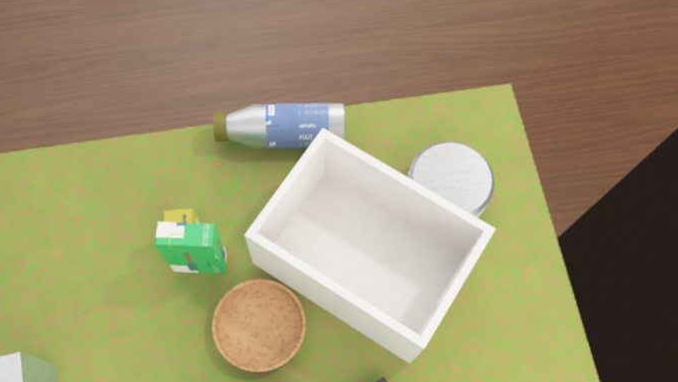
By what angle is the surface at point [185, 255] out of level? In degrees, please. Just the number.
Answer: 90
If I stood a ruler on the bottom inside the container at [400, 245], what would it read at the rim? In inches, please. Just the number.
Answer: 3
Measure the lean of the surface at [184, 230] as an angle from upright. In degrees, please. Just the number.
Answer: 90
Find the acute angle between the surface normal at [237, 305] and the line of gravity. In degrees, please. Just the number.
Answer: 0
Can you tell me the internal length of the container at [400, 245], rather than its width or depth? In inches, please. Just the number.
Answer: 7
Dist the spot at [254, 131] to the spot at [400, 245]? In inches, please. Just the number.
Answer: 7
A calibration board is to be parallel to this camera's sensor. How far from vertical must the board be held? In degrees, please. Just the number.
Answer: 67
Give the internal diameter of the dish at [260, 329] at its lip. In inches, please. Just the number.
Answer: 3
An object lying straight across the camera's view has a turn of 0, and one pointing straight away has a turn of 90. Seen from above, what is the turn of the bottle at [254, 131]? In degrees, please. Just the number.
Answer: 2
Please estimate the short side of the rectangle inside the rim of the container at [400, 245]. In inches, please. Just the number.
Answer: 4
